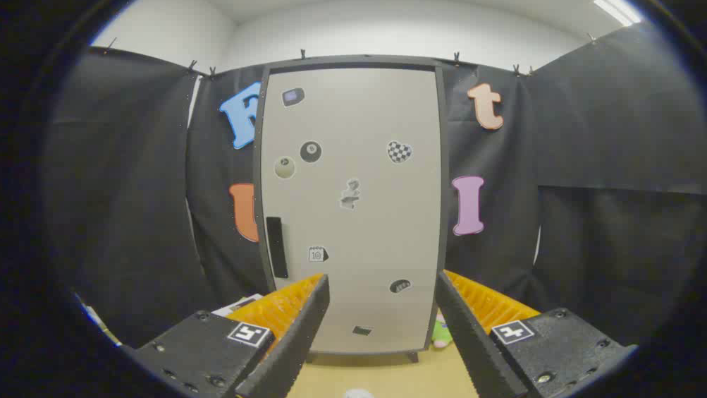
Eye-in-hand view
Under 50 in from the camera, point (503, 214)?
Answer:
Yes.
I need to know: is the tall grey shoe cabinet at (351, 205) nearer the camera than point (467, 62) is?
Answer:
Yes.
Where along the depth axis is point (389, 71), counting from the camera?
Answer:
Roughly 41.0 cm.
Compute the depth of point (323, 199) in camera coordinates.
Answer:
Somewhere near 43.7 cm.
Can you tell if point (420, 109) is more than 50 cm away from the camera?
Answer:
No.
